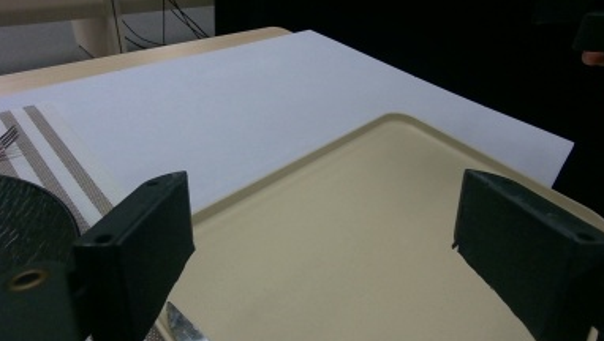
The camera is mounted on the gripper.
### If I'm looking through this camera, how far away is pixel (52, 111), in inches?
14.9in.

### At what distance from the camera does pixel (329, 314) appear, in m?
0.243m.

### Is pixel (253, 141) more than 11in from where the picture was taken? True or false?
True.

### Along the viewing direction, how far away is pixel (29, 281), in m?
0.061m.

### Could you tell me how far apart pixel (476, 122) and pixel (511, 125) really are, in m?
0.056m.

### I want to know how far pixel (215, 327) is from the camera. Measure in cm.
22.5cm.

